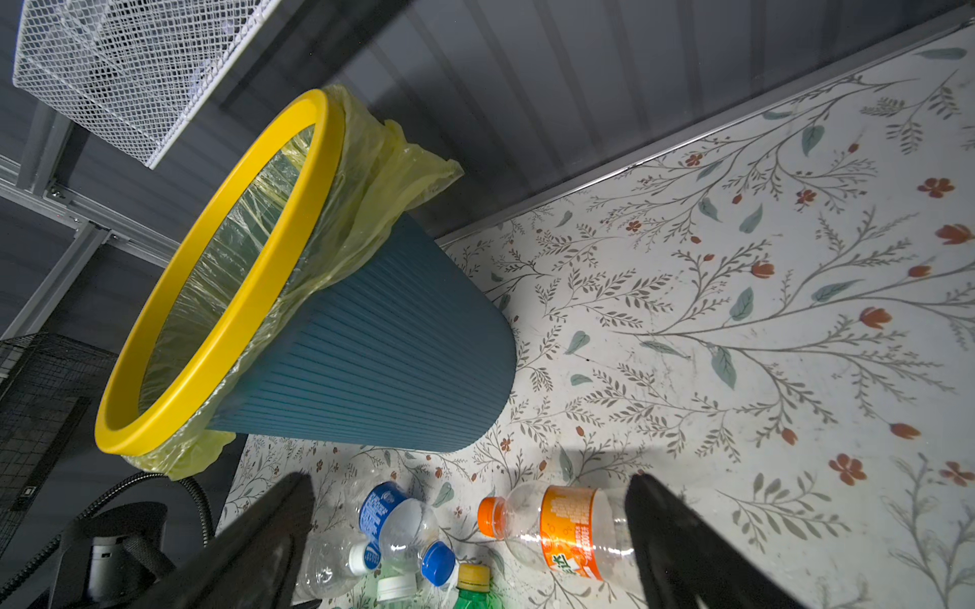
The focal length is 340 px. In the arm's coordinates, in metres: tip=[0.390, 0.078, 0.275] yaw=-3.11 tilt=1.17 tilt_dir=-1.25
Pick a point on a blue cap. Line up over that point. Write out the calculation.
Blue cap: at (438, 559)
Where the gripper would land: (654, 531)
Gap right in the picture ≈ -0.192 m
Gap up in the picture ≈ -0.015 m
Picture right, in the arm's axes = (cos(yaw), sin(yaw)) = (cos(-3.11), sin(-3.11)) = (-1.000, -0.032)
Picture up, in the arm's axes = (-sin(yaw), cos(yaw)) = (0.032, -1.000)
Move = gap right · picture right + gap up · picture up = -0.192 · (-1.000, -0.032) + (-0.015) · (0.032, -1.000) = (0.192, 0.021) m
New position = tip + move = (0.390, 0.078) + (0.192, 0.021) = (0.582, 0.099) m
Length of the move = √(0.192² + 0.021²) = 0.193 m
Lined up before the move (within 0.02 m)? 0.193 ≥ 0.02, so no
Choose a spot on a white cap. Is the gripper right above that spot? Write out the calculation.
White cap: at (397, 586)
Where the gripper would land: (654, 531)
Gap right in the picture ≈ -0.246 m
Gap up in the picture ≈ -0.036 m
Picture right, in the arm's axes = (cos(yaw), sin(yaw)) = (cos(-3.11), sin(-3.11)) = (-1.000, -0.032)
Picture up, in the arm's axes = (-sin(yaw), cos(yaw)) = (0.032, -1.000)
Move = gap right · picture right + gap up · picture up = -0.246 · (-1.000, -0.032) + (-0.036) · (0.032, -1.000) = (0.245, 0.044) m
New position = tip + move = (0.390, 0.078) + (0.245, 0.044) = (0.635, 0.122) m
Length of the move = √(0.245² + 0.044²) = 0.249 m
Lined up (within 0.02 m)? 0.249 ≥ 0.02, so no
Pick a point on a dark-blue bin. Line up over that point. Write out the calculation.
Dark-blue bin: at (387, 366)
Where the gripper would land: (654, 531)
Gap right in the picture ≈ -0.124 m
Gap up in the picture ≈ 0.097 m
Picture right, in the arm's axes = (cos(yaw), sin(yaw)) = (cos(-3.11), sin(-3.11)) = (-1.000, -0.032)
Picture up, in the arm's axes = (-sin(yaw), cos(yaw)) = (0.032, -1.000)
Move = gap right · picture right + gap up · picture up = -0.124 · (-1.000, -0.032) + 0.097 · (0.032, -1.000) = (0.127, -0.093) m
New position = tip + move = (0.390, 0.078) + (0.127, -0.093) = (0.517, -0.015) m
Length of the move = √(0.127² + (-0.093)²) = 0.157 m
Lined up before the move (within 0.02 m)? 0.157 ≥ 0.02, so no
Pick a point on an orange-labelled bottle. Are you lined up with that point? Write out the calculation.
Orange-labelled bottle: at (563, 529)
Where the gripper would land: (654, 531)
Gap right in the picture ≈ -0.053 m
Gap up in the picture ≈ 0.001 m
Picture right, in the arm's axes = (cos(yaw), sin(yaw)) = (cos(-3.11), sin(-3.11)) = (-1.000, -0.032)
Picture up, in the arm's axes = (-sin(yaw), cos(yaw)) = (0.032, -1.000)
Move = gap right · picture right + gap up · picture up = -0.053 · (-1.000, -0.032) + 0.001 · (0.032, -1.000) = (0.053, 0.001) m
New position = tip + move = (0.390, 0.078) + (0.053, 0.001) = (0.443, 0.079) m
Length of the move = √(0.053² + 0.001²) = 0.053 m
Lined up (within 0.02 m)? 0.053 ≥ 0.02, so no
